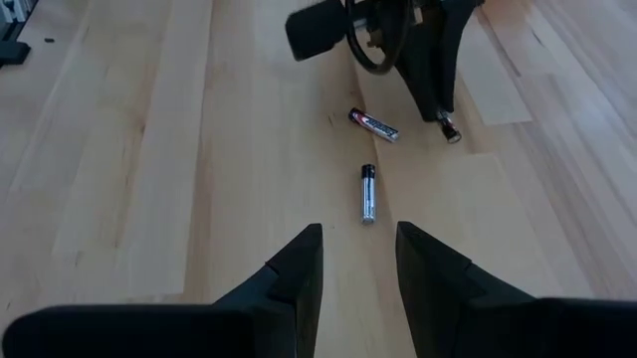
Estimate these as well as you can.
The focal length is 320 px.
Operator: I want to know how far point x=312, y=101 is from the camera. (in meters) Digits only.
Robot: 0.278
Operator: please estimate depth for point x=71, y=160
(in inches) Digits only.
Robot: 9.9
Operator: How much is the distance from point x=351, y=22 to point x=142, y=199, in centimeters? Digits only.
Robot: 19.4
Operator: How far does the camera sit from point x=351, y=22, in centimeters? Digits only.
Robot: 22.0
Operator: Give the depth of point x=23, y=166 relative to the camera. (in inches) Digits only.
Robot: 9.8
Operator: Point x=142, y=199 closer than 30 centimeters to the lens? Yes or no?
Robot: yes
